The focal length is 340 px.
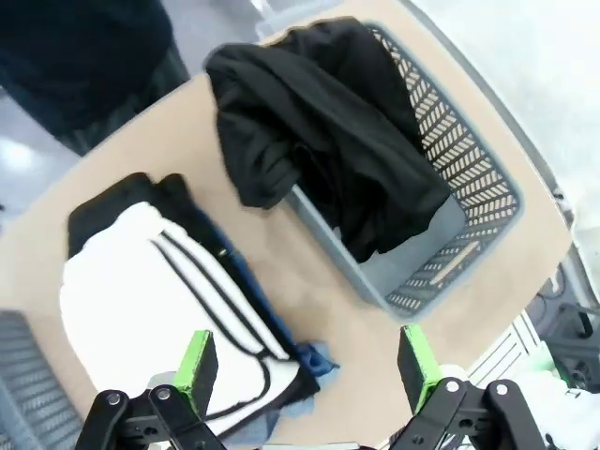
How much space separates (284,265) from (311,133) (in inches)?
7.03

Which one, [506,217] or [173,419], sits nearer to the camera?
[173,419]

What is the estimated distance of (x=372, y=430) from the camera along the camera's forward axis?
0.407 metres

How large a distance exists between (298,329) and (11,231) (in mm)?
482

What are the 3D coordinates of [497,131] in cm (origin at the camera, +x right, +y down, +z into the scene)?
(33.9, -16.1, 49.4)

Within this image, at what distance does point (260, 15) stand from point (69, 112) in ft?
4.335

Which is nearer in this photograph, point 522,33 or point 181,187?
point 181,187

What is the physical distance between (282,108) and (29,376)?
1.565 ft

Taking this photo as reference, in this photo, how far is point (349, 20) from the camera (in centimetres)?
34.7

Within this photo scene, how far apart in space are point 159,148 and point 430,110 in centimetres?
37.1

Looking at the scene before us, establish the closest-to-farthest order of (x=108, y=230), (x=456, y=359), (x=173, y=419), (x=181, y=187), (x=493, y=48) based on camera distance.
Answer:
(x=173, y=419) → (x=108, y=230) → (x=181, y=187) → (x=456, y=359) → (x=493, y=48)

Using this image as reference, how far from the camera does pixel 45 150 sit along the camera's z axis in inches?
50.77

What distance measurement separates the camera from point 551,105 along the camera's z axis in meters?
1.184

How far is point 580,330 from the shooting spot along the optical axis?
1.248 m

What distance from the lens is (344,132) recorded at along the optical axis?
328mm

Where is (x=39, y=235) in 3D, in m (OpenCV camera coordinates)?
(-0.396, 0.014, 0.412)

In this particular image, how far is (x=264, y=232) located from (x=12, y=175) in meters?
1.642

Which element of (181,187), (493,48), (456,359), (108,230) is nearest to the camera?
(108,230)

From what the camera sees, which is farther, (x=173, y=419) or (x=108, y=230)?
(x=108, y=230)

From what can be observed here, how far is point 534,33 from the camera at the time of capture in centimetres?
103.3

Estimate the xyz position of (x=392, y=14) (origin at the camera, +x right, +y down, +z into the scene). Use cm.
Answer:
(17.0, -38.4, 51.4)

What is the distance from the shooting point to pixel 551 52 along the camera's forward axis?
102.0 cm

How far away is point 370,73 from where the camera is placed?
1.225 feet
